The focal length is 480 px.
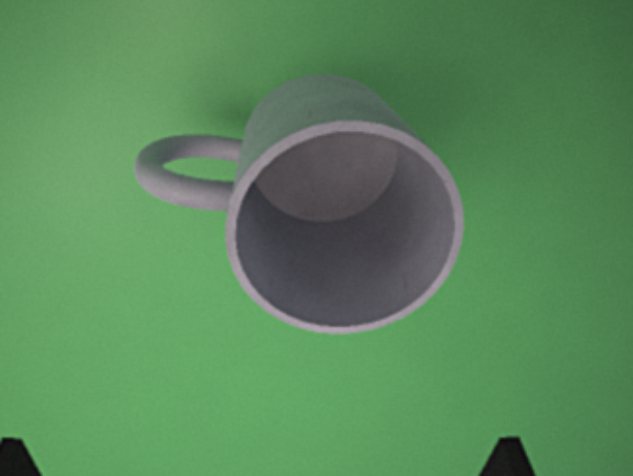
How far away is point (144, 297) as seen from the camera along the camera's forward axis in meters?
0.25

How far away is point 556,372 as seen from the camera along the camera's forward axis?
0.990 feet

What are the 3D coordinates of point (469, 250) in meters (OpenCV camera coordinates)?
(0.082, 0.005, 0.249)

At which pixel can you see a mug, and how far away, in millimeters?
[324,206], 228 millimeters

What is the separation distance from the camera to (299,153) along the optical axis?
21.4 centimetres

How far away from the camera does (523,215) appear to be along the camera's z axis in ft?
0.79

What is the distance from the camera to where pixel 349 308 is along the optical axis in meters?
0.17

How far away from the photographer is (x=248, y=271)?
0.503ft

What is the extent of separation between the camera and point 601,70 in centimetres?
20.4

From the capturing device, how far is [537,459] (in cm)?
35.5
